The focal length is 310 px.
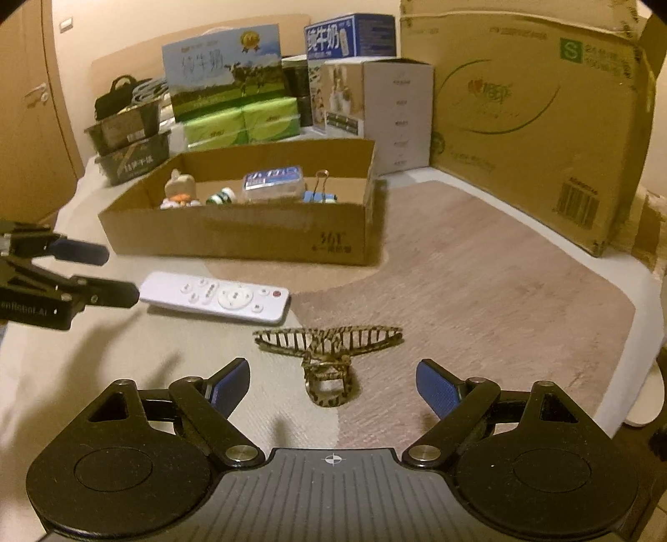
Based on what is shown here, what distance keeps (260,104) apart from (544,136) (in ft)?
1.830

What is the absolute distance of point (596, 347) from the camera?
0.191m

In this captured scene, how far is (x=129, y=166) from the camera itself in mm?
564

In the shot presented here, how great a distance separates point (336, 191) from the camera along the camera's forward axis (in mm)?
411

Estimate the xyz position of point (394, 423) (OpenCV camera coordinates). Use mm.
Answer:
(38, 83, 176)

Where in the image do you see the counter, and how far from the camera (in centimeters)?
(480, 292), 25.4 centimeters

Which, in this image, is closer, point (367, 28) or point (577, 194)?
point (577, 194)

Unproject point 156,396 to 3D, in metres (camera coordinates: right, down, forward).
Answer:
(-0.054, 0.033, 0.080)

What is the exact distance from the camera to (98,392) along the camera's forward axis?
0.193 metres

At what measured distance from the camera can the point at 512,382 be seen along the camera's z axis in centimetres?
18.4

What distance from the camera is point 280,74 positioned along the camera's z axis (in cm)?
59.7

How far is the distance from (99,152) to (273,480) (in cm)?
80.1

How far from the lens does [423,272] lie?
280mm

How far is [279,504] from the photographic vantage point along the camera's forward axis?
0.044 meters

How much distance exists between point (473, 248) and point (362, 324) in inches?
6.16

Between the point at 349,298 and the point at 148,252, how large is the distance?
251 millimetres

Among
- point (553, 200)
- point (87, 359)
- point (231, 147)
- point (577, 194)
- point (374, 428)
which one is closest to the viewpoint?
point (374, 428)

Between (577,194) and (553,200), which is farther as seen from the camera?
(553,200)

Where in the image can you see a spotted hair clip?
(329,355)
